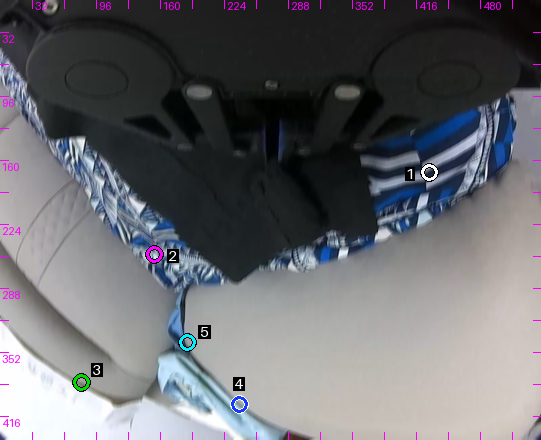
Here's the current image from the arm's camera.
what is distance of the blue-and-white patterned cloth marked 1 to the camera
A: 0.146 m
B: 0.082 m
A: 0.146 m
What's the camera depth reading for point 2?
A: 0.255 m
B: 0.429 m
B: 0.429 m
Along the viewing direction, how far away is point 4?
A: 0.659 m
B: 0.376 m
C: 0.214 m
B: 0.376 m
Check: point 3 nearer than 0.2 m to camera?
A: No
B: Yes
A: No
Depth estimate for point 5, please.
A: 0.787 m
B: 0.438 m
B: 0.438 m
